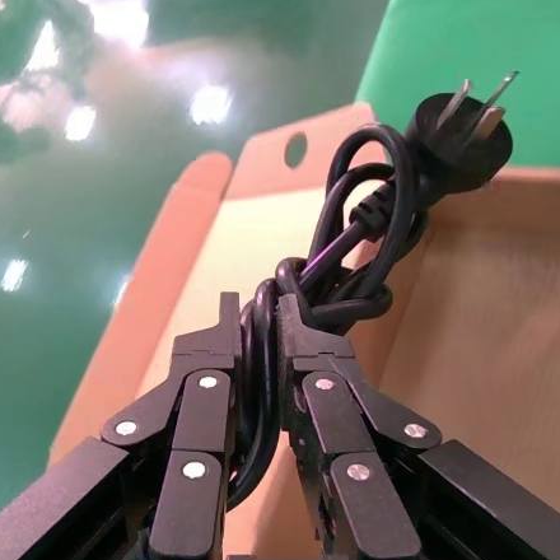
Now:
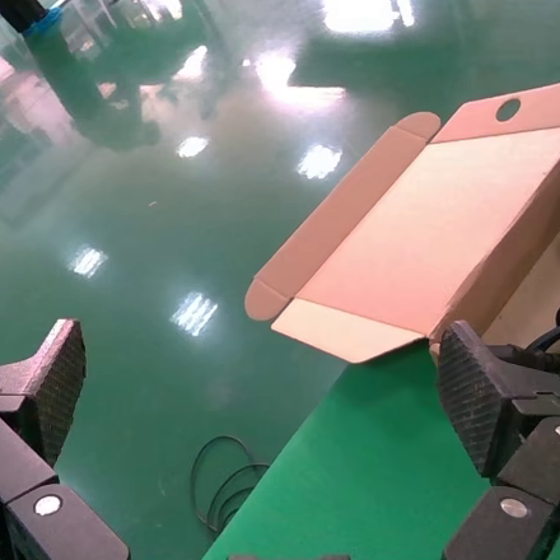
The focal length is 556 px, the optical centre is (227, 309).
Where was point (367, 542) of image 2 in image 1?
out of view
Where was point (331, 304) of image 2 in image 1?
hidden
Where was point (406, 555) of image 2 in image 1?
out of view
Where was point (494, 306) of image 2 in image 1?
hidden
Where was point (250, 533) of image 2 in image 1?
out of view
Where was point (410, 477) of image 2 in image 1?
out of view
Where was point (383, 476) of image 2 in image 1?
out of view
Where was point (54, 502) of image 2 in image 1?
on the gripper
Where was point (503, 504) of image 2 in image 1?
on the gripper
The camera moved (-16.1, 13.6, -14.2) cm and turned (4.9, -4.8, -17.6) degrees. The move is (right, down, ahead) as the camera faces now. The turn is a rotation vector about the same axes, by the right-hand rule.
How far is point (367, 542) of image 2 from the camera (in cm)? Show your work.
Same point in image 1: out of view, so can't triangulate
Depth ≈ 37.9 cm
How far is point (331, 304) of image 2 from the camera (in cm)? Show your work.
Same point in image 1: hidden, so can't triangulate
Depth ≈ 50.1 cm
